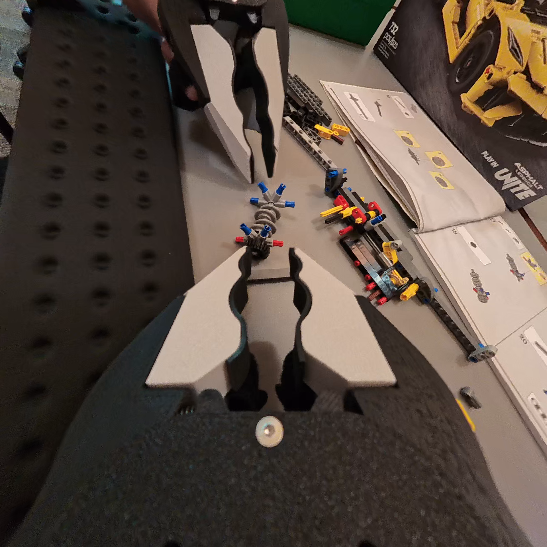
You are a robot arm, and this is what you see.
Distance of the spot at (x=143, y=391) from the lens, in inches?
Answer: ~2.4in
distance the spot at (x=83, y=210) and the spot at (x=143, y=391)
In inches, please.
Answer: ~5.3in
Tell me: the spot at (x=459, y=322) or the spot at (x=341, y=323), which is nearer the camera?
Answer: the spot at (x=341, y=323)
Does the spot at (x=83, y=210) or the spot at (x=321, y=243) sit farther from the camera?
Answer: the spot at (x=321, y=243)
Depth of the spot at (x=2, y=469) from the viewer, in inches?
Answer: ~3.6in
Tell me the distance between the spot at (x=2, y=469) and the spot at (x=321, y=243). In inches, please.
Answer: ~8.8in
distance camera the spot at (x=397, y=413)
In inches, please.
Answer: ~2.2in
